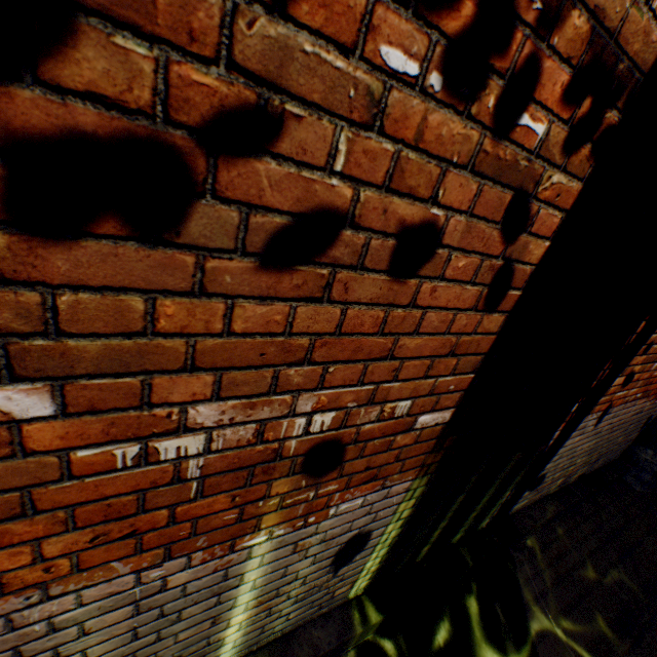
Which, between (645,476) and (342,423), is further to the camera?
(645,476)

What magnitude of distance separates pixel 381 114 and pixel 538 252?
847 mm

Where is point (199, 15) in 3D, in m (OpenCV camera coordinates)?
(-0.19, -0.46, 0.48)

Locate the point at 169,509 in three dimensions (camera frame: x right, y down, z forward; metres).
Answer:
(-0.48, 0.55, 0.99)

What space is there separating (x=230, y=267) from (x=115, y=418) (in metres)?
0.44

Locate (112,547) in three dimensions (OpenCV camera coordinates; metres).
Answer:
(-0.63, 0.64, 0.96)

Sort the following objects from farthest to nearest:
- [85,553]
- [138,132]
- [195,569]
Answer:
[195,569] → [85,553] → [138,132]

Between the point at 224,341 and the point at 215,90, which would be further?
the point at 224,341

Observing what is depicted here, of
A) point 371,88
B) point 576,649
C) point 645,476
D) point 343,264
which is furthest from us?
point 645,476

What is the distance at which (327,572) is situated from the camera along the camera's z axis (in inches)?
72.8

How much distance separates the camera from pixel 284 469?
1.16 metres

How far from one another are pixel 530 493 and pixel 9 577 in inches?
153

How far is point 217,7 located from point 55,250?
0.45m

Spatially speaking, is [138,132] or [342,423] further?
[342,423]

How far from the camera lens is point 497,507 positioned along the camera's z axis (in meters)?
2.96

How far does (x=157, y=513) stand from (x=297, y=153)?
1049 mm

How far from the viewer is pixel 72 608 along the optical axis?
1.01 metres

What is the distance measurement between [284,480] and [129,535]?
0.48m

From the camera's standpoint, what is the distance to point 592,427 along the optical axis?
3082 millimetres

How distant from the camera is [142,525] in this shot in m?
0.97

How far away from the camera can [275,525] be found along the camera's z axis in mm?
1319

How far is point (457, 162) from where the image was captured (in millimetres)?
824

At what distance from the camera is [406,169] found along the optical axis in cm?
77
